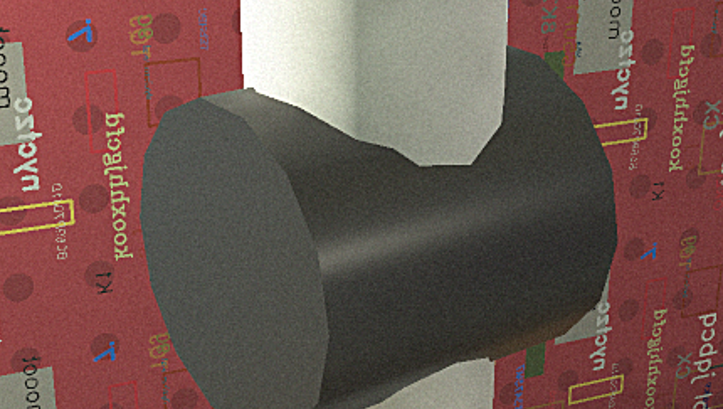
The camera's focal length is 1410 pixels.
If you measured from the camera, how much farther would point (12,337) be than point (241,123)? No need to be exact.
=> Roughly 481 mm farther from the camera.
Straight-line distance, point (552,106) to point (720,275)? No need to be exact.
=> About 710 mm.
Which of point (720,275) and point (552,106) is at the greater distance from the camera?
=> Point (720,275) is more distant.
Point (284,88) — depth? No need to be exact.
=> Roughly 420 mm from the viewpoint.
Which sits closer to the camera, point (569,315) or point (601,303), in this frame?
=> Point (569,315).
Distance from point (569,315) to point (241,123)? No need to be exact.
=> Estimated: 135 mm.
